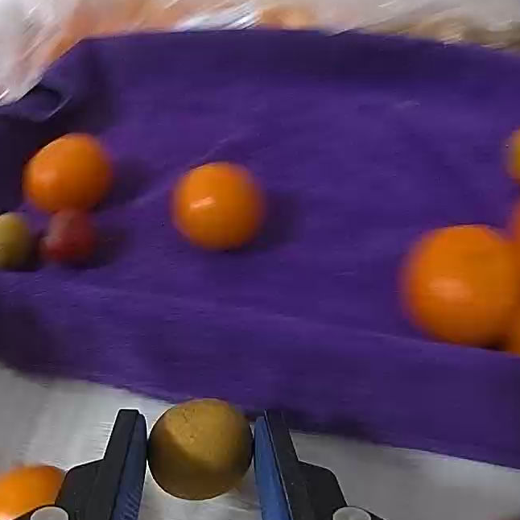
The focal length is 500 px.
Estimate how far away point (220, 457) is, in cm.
11.2
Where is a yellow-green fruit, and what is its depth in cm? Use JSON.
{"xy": [200, 448], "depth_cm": 11.2}
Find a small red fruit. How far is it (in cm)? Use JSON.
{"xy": [68, 234], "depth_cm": 19.0}
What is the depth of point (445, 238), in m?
0.14
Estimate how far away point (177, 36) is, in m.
0.27
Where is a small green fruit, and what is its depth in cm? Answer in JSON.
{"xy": [2, 241], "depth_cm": 19.4}
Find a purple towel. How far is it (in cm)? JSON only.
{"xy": [351, 332], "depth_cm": 12.3}
